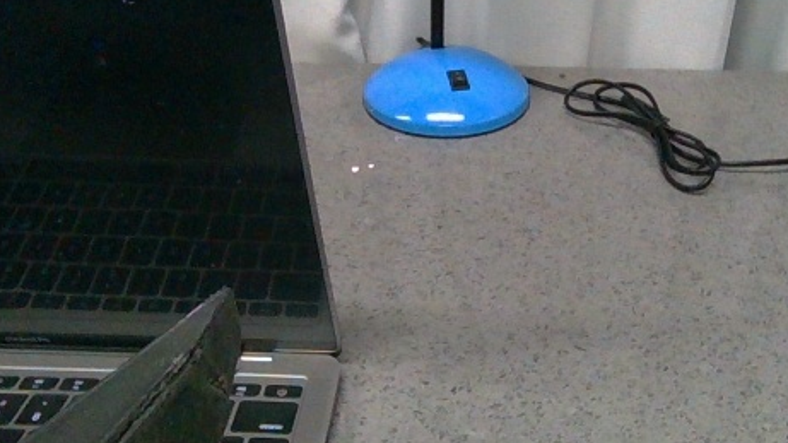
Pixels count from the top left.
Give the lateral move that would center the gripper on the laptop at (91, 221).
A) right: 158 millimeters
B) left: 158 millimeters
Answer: B)
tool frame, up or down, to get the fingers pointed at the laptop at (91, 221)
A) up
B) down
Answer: B)
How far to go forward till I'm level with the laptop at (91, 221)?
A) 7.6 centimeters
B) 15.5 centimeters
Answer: B)
